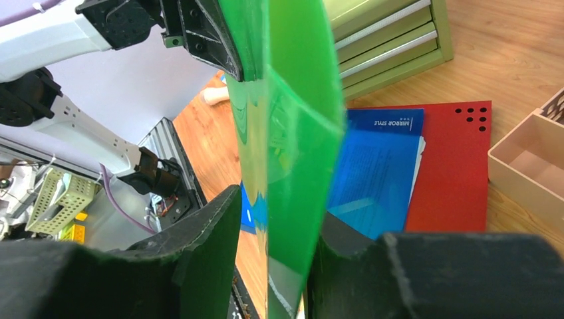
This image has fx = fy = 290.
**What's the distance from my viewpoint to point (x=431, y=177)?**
394 mm

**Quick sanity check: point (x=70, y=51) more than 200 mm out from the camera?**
yes

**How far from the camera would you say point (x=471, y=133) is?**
390 mm

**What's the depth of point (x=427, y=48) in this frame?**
469 mm

